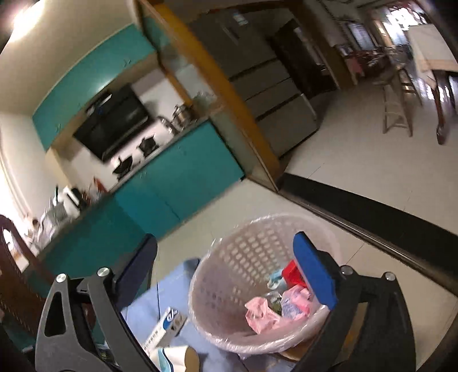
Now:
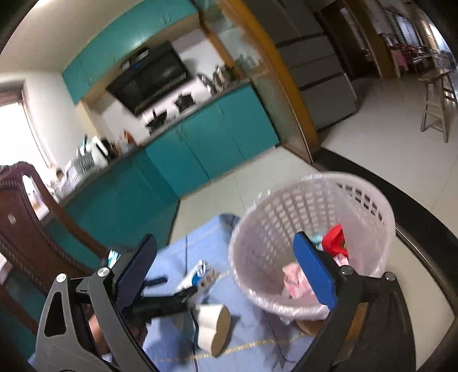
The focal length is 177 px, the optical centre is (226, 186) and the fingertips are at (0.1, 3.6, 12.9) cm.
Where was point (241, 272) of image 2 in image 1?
[199, 317]
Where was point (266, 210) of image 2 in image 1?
[220, 256]
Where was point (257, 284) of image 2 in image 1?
[217, 326]
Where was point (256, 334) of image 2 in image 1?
[224, 368]
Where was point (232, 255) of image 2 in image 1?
[191, 302]
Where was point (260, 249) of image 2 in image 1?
[220, 292]
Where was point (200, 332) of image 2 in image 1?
[174, 368]
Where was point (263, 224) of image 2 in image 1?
[220, 269]
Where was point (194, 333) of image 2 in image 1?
[169, 369]
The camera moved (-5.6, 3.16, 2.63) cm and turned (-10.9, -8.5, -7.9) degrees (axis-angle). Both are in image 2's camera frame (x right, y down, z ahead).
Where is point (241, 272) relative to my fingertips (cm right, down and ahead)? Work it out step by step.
Match in image 1: (199, 317)
Lens distortion: too large to triangulate
Depth ≈ 24.8 cm
Right of the camera ≈ 2.3 cm
Down from the camera ≈ 13.3 cm
Offset = (right, down, depth) - fingertips = (2.3, 13.3, 24.8) - (0.1, 3.6, 12.9) = (2.2, 9.7, 11.9) cm
Between the fingers? no
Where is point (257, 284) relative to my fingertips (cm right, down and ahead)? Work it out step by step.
Match in image 1: (217, 326)
Lens distortion: too large to triangulate
Depth ≈ 24.5 cm
Right of the camera ≈ 4.9 cm
Down from the camera ≈ 15.5 cm
Offset = (right, down, depth) - fingertips = (4.9, 15.5, 24.5) - (0.1, 3.6, 12.9) = (4.8, 11.9, 11.6) cm
Between the fingers? no
